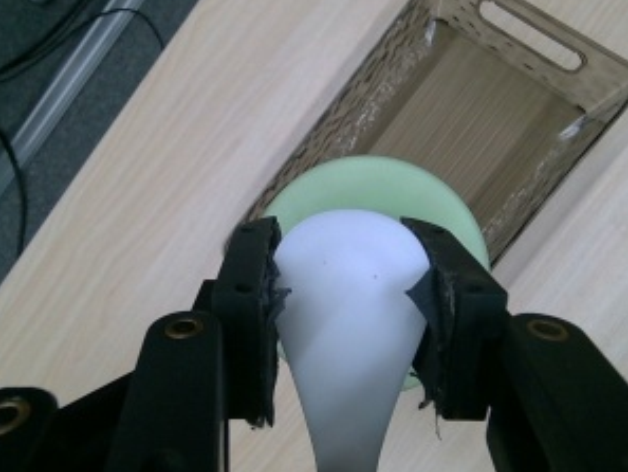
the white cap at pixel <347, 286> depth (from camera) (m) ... 0.092
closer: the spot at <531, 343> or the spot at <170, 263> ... spot at <531, 343>
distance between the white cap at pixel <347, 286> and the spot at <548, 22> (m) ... 0.294
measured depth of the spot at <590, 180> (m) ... 0.363
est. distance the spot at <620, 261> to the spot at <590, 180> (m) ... 0.065
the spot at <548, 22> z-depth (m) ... 0.300
